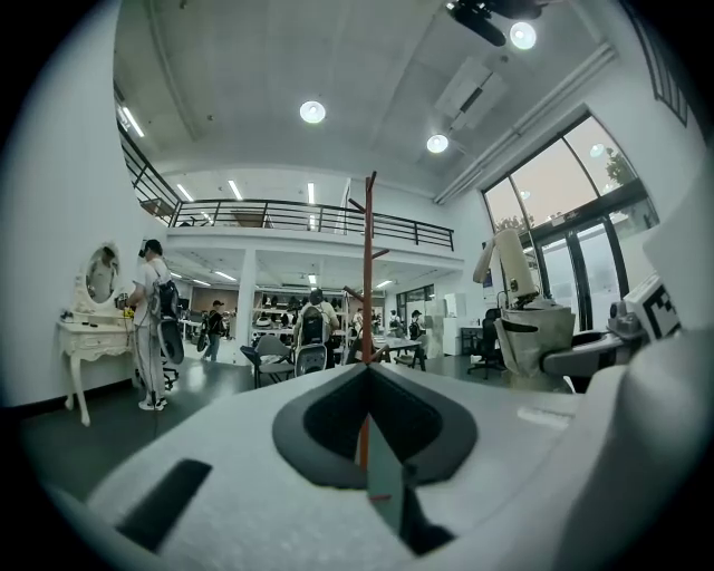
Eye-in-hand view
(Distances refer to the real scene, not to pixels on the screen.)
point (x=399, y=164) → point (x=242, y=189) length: 4.9 m
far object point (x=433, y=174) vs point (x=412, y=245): point (x=433, y=174)
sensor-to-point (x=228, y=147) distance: 3.0 m
